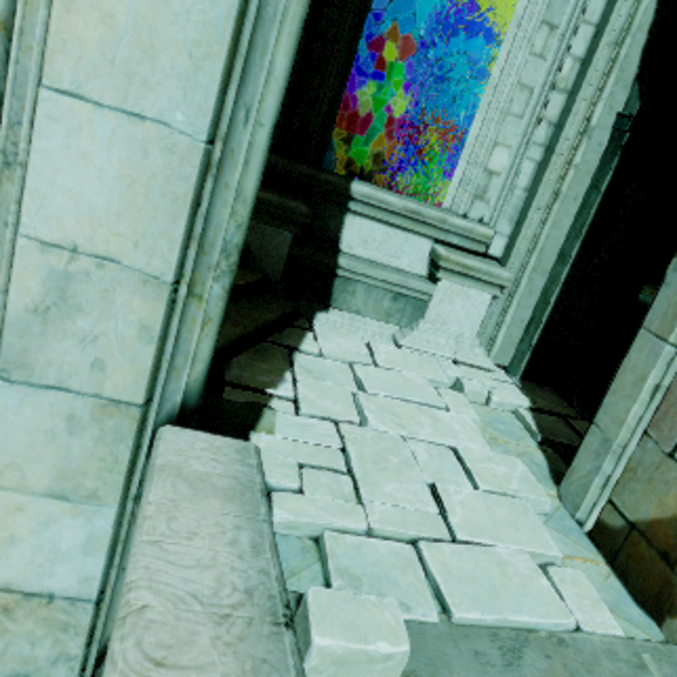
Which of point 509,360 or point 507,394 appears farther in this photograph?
point 509,360

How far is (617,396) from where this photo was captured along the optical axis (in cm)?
545

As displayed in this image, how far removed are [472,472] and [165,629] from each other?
4473mm

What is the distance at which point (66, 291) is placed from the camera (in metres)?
2.12

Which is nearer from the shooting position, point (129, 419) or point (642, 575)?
point (129, 419)

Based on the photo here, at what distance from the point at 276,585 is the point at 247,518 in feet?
1.18

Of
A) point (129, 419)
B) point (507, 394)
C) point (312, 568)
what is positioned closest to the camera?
point (129, 419)

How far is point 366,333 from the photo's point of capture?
823cm

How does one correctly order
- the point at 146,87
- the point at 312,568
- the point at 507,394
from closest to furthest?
1. the point at 146,87
2. the point at 312,568
3. the point at 507,394

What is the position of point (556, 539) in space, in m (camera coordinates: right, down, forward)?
(1.75, 1.62, 5.16)

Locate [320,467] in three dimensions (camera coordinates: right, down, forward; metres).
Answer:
(-0.12, 0.96, 4.88)

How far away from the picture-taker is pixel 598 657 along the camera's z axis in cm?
385

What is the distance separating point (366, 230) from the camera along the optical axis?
8.24 metres

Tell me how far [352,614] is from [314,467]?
6.03 ft

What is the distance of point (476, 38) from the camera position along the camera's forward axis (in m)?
12.9

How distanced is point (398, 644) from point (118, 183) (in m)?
2.27

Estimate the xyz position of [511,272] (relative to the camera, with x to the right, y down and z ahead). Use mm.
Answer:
(2213, -809, 8413)

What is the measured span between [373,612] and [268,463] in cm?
166

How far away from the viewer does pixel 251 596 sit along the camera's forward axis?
1.53 meters

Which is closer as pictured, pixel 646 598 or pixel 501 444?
pixel 646 598

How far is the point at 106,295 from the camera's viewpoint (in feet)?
7.01

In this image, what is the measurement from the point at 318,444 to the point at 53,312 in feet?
10.8

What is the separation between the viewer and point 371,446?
542 cm
